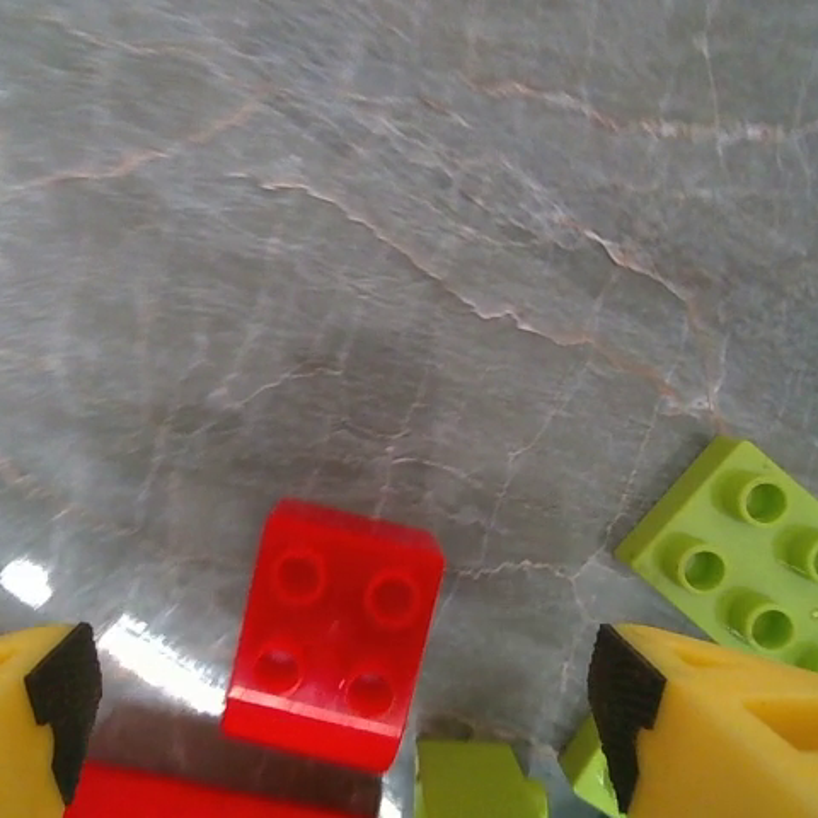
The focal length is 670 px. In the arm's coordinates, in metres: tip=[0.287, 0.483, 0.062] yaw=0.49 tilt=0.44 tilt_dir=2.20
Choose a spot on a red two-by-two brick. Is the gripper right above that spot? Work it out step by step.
Red two-by-two brick: pixel (338, 634)
Going straight down, the gripper lands at: (350, 611)
Gap right in the image ≈ -0.002 m
Gap up in the image ≈ -0.004 m
Image right, in the arm's axes = (cos(yaw), sin(yaw)) = (cos(0.49), sin(0.49)) = (0.882, 0.471)
Image up, in the arm's axes = (-sin(yaw), cos(yaw)) = (-0.471, 0.882)
Move = gap right · image right + gap up · image up = -0.002 · (0.882, 0.471) + (-0.004) · (-0.471, 0.882) = (0.000, -0.004) m
New position = tip + move = (0.287, 0.483) + (0.000, -0.004) = (0.287, 0.479) m
Length of the move = √(0.000² + (-0.004)²) = 0.004 m
Lined up (within 0.02 m)? 0.004 < 0.02, so yes
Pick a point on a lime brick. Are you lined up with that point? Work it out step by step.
Lime brick: pixel (752, 549)
Going straight down, the gripper lands at: (350, 611)
Gap right in the image ≈ 0.072 m
Gap up in the image ≈ 0.008 m
Image right, in the arm's axes = (cos(yaw), sin(yaw)) = (cos(0.49), sin(0.49)) = (0.882, 0.471)
Image up, in the arm's axes = (-sin(yaw), cos(yaw)) = (-0.471, 0.882)
Move = gap right · image right + gap up · image up = 0.072 · (0.882, 0.471) + 0.008 · (-0.471, 0.882) = (0.060, 0.041) m
New position = tip + move = (0.287, 0.483) + (0.060, 0.041) = (0.347, 0.524) m
Length of the move = √(0.060² + 0.041²) = 0.073 m
Lined up (within 0.02 m)? 0.073 ≥ 0.02, so no
